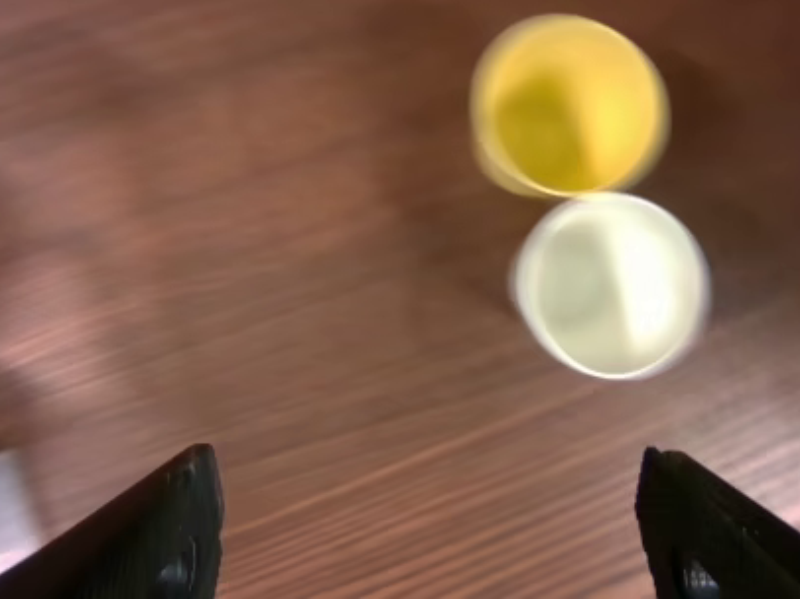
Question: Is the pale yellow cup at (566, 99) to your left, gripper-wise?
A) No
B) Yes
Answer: A

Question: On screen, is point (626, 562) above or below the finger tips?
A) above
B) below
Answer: B

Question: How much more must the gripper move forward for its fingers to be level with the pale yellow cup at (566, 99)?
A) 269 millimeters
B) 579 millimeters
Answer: A

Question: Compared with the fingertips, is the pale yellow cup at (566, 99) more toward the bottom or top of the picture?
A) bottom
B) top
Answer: B

